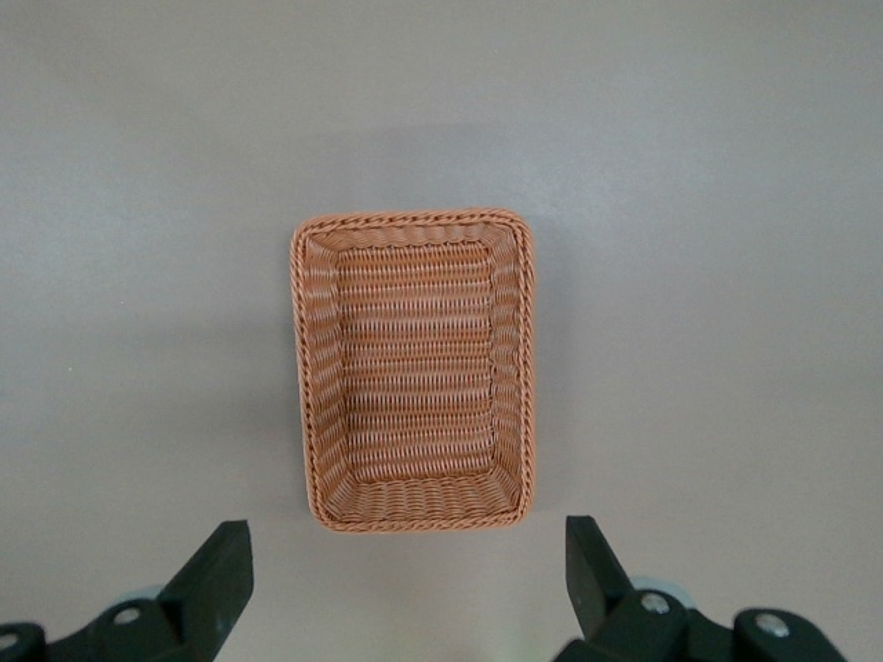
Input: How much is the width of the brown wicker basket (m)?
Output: 0.243
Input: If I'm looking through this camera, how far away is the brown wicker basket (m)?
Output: 0.609
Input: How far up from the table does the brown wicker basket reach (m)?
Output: 0.054
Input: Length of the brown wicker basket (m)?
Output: 0.345
